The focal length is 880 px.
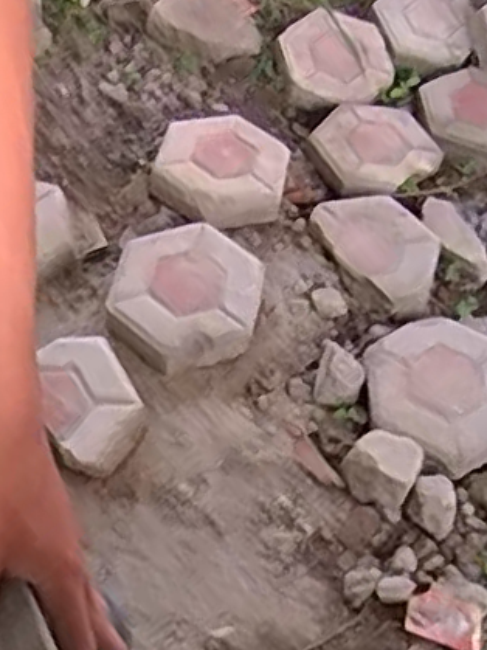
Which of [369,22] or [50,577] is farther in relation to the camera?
[369,22]

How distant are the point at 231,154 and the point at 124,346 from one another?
0.342m

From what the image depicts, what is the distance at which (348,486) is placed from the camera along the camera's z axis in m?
1.102

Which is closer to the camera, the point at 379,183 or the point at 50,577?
the point at 50,577

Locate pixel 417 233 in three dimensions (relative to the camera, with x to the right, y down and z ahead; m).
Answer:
(0.256, -0.135, 1.271)

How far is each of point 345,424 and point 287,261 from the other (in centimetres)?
26.0

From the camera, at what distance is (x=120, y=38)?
58.65 inches

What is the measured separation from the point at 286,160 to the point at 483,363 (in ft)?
1.430

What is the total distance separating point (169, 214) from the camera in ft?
4.288

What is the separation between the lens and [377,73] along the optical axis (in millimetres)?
1453

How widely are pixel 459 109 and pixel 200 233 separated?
0.503 metres

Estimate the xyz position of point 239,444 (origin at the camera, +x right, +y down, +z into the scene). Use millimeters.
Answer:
(-3, 144, 1131)

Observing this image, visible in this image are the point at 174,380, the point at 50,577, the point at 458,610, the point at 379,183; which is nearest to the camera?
the point at 50,577

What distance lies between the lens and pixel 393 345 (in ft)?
3.851

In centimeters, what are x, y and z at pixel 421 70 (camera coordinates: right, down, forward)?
(31.1, -44.4, 148.1)

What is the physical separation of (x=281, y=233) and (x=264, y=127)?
22.5 centimetres

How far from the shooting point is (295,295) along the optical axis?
4.068 ft

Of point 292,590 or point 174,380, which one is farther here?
point 174,380

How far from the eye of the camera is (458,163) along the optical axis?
140.5 centimetres

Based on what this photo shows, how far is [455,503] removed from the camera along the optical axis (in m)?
1.093

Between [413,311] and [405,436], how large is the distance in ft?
0.680

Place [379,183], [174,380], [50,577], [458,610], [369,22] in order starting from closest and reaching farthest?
1. [50,577]
2. [458,610]
3. [174,380]
4. [379,183]
5. [369,22]

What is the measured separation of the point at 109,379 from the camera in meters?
1.116
